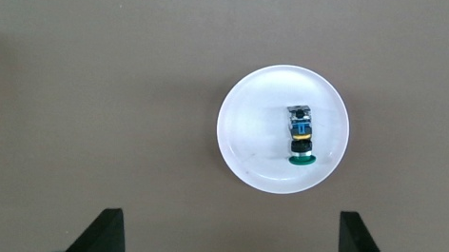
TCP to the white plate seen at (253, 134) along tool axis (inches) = 14.3
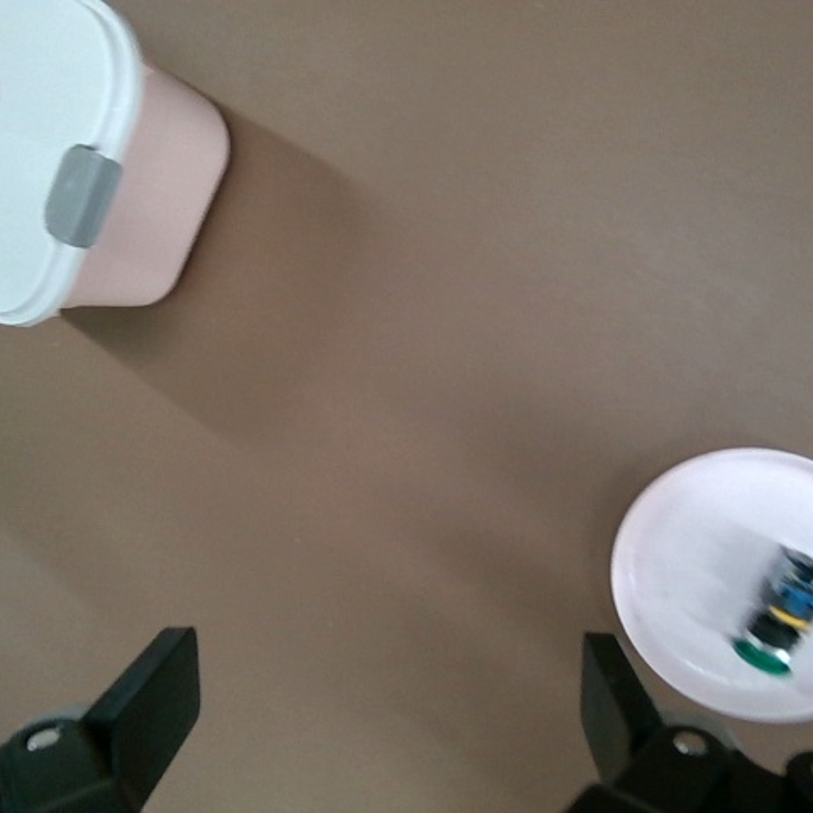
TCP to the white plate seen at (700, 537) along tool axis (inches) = 11.4
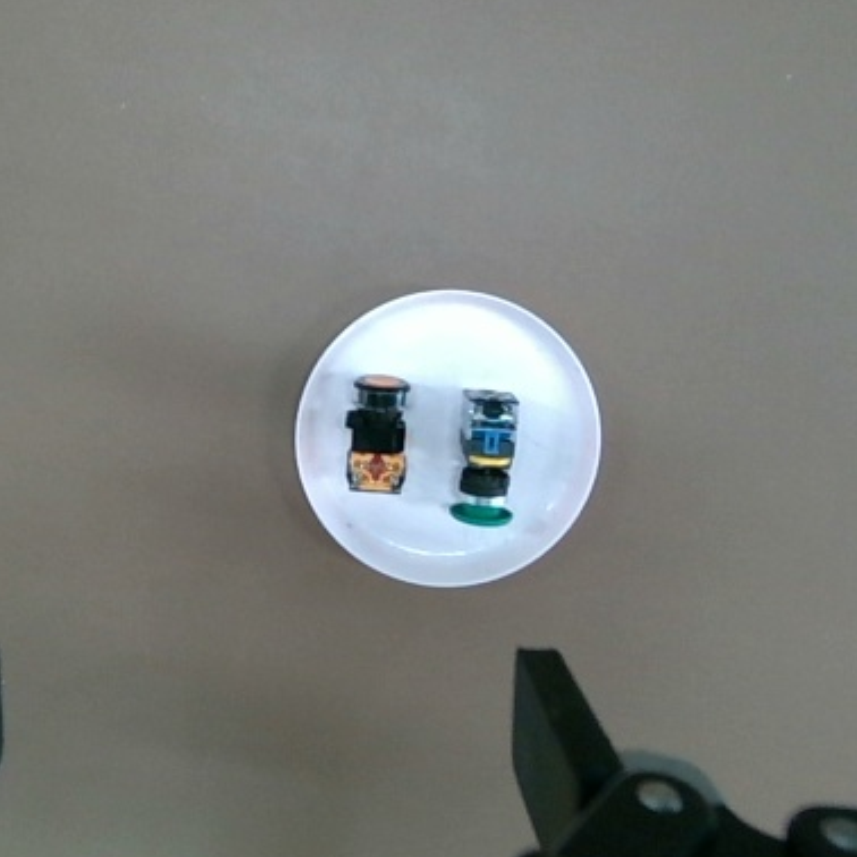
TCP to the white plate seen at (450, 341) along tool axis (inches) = 15.0
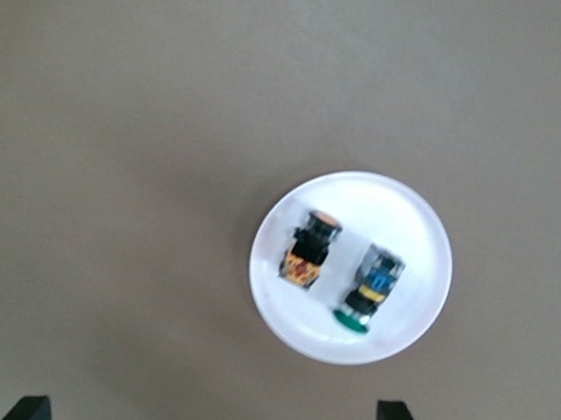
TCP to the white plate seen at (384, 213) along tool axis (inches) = 13.9
